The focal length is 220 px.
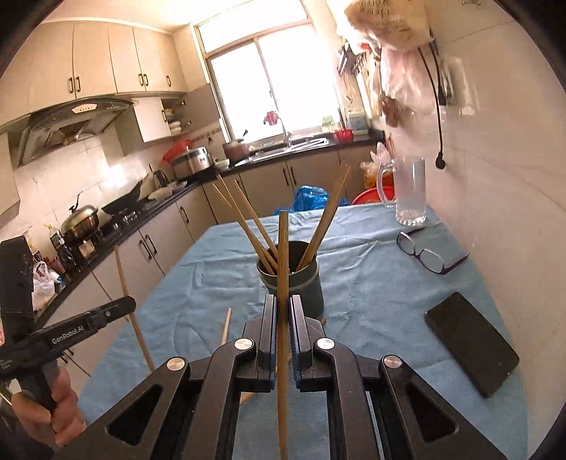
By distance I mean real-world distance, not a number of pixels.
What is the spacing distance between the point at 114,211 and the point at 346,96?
76.86 inches

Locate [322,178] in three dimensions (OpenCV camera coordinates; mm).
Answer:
(302, -454, 1438)

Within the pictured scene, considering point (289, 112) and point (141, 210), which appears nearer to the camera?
point (141, 210)

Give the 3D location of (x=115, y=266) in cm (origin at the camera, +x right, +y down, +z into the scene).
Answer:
(-82.4, 10.9, 86.8)

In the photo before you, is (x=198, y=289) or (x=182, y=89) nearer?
(x=198, y=289)

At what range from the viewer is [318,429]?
166 mm

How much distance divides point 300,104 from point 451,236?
187.2cm

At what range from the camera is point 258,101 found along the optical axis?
5.807 ft

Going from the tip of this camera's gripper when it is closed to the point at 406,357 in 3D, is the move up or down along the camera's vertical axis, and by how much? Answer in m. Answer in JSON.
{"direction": "down", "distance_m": 0.102}

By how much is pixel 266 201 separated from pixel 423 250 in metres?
1.387

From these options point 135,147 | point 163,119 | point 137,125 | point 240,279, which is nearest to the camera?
point 240,279

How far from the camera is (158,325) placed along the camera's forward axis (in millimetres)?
365

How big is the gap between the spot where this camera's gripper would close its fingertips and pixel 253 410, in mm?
177

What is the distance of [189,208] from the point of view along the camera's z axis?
1.489 metres

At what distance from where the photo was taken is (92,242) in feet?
2.878

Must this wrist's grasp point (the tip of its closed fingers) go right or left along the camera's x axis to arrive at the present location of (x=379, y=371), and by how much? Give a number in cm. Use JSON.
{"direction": "right", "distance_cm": 3.5}

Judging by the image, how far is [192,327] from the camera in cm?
34.7

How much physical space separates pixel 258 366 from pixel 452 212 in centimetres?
73.5

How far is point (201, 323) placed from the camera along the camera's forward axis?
0.350 meters

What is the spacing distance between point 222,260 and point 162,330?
0.227m

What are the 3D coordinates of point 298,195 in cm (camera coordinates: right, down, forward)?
(9.4, -23.9, 104.9)

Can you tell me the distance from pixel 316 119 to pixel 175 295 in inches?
75.56

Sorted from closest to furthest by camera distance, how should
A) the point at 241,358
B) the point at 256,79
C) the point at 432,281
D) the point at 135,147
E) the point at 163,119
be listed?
the point at 241,358 < the point at 432,281 < the point at 135,147 < the point at 163,119 < the point at 256,79

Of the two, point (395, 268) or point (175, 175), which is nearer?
point (395, 268)

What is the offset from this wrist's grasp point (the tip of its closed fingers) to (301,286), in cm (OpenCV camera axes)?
(2.6, 1.6, 13.6)

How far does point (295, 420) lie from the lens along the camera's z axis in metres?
0.180

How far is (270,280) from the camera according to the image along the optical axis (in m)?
0.267
